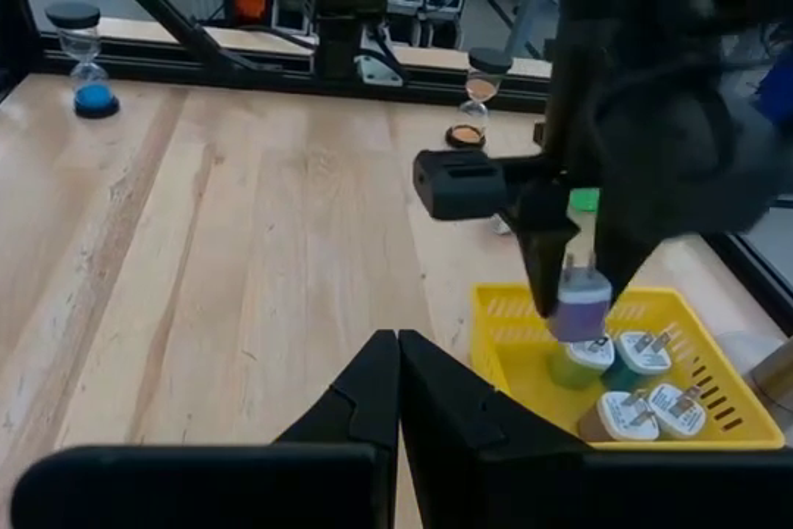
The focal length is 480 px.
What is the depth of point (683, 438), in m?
0.274
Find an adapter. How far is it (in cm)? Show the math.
Pixel: (582, 310)
Edge pixels: (572, 341), (592, 255)
Span in the image = sqrt((592 - 572)^2 + (341 - 255)^2) = 88 px
Real span: about 5.1 cm
Depth = focal length * real span / span in the image = 480 * 5.1 / 88 = 27.8 cm
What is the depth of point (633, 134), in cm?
18.4
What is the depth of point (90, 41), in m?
0.458
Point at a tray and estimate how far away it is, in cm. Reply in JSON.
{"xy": [523, 353], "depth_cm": 34.2}
